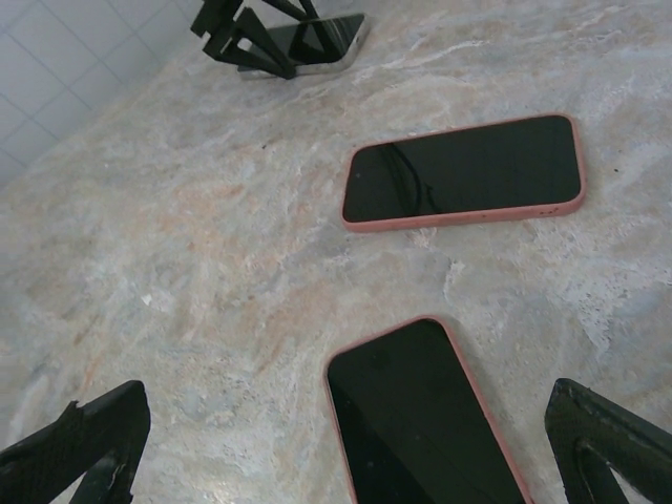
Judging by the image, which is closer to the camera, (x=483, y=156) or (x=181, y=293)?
(x=483, y=156)

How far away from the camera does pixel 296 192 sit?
0.331 metres

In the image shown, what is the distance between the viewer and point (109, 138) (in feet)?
1.748

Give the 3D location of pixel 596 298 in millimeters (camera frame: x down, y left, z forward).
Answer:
(23, -128, 202)

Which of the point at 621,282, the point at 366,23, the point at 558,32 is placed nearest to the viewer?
the point at 621,282

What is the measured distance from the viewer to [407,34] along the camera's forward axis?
386 millimetres

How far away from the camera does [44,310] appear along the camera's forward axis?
387 millimetres

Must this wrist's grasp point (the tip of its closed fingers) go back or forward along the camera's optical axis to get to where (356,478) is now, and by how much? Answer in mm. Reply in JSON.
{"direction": "forward", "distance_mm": 99}

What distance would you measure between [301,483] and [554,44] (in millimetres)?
342

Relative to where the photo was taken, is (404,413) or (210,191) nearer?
(404,413)

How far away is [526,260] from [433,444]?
0.110 meters

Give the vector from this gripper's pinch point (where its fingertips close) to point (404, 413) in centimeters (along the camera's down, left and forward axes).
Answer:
(4.4, -3.0, 10.7)

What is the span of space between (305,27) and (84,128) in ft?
1.198

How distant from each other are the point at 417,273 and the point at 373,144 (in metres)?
0.125

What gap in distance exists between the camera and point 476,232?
0.248 metres

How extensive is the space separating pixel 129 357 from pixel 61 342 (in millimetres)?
92

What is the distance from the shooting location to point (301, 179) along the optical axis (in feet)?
1.106

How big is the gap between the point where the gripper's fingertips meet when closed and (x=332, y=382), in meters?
0.133

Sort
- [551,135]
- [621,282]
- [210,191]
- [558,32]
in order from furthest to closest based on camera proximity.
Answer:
1. [210,191]
2. [558,32]
3. [551,135]
4. [621,282]

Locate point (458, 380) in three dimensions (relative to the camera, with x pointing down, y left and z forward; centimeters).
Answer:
(6.2, -5.7, 19.9)

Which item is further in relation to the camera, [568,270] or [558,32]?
[558,32]

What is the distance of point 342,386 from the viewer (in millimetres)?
219

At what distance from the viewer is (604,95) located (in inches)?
10.35

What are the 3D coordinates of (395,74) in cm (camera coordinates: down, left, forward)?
(-15.8, -4.9, 36.1)

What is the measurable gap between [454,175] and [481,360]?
118 mm

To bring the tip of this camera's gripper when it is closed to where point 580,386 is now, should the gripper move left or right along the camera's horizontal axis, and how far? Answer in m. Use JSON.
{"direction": "right", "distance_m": 0.048}

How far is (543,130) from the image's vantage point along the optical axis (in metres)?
0.254
